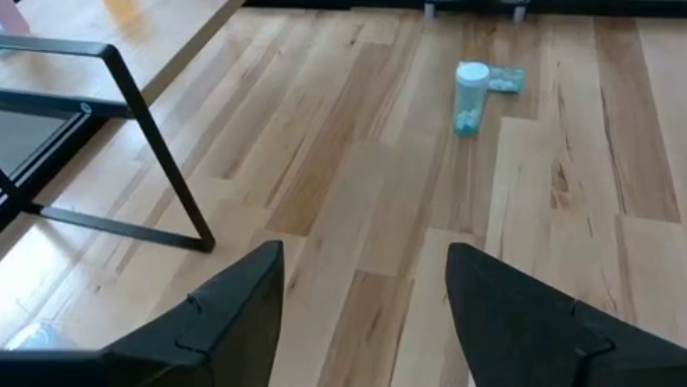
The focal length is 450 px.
The green bottle at <472, 96>: how far in front of the fingers, along the direction the hand points in inches? Round it.
Approximately 12 inches
lateral delta fingertips to the green bottle at <472, 96>
(in inches) Round it.
4 inches to the right
